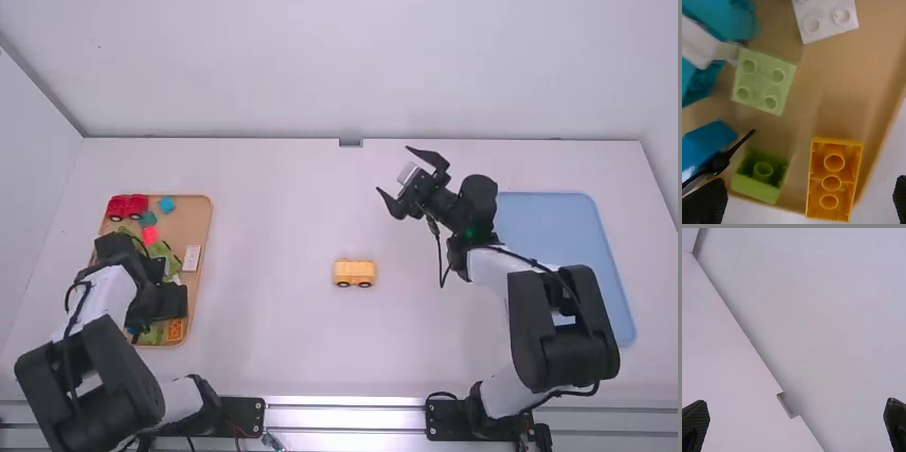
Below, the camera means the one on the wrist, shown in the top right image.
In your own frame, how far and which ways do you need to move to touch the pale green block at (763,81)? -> 26 millimeters left, 42 millimeters up, 36 millimeters forward.
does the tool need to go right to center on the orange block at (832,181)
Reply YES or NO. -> YES.
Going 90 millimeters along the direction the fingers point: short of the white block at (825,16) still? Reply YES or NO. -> NO.
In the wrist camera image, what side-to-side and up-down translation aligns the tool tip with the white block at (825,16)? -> 8 millimeters right, 75 millimeters up.
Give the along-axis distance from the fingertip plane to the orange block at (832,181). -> 29 millimeters.
